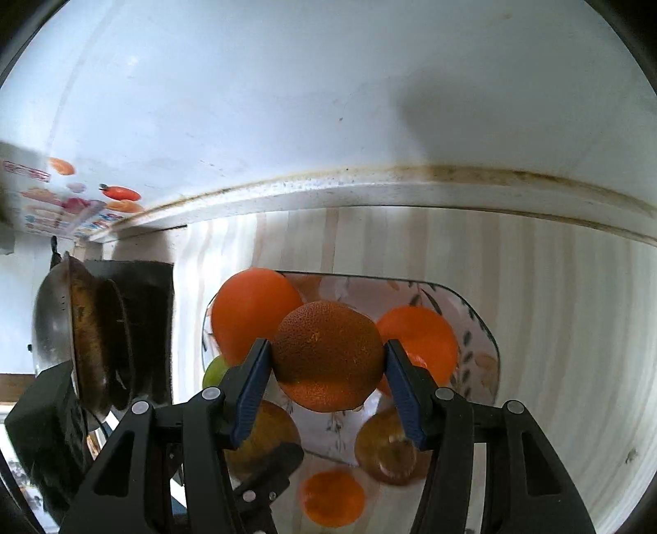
Operator: Pick the nearer of the surface at x=134, y=350 and the surface at x=389, y=447.
Robot: the surface at x=389, y=447
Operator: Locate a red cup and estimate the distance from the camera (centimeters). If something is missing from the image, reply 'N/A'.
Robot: N/A
Operator: Let me know the depth of the dark orange. In centimeters, please. If something is missing from the image, reply 'N/A'.
Robot: 9.4 cm
Operator: Estimate the distance between the camera and the surface at x=430, y=288. In centimeters, please.
Robot: 16.9 cm
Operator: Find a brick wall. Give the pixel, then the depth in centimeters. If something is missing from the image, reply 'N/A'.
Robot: N/A
